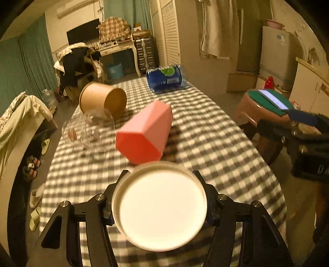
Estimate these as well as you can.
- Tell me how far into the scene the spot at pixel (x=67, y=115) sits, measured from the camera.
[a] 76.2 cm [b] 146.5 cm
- b
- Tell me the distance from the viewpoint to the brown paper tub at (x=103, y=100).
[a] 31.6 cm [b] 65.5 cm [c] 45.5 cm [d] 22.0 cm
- d
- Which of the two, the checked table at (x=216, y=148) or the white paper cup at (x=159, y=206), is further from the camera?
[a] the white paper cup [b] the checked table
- b
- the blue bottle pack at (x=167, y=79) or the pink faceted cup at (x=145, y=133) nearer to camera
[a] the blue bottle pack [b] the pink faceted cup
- b
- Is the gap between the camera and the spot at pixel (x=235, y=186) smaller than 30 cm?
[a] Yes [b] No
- a
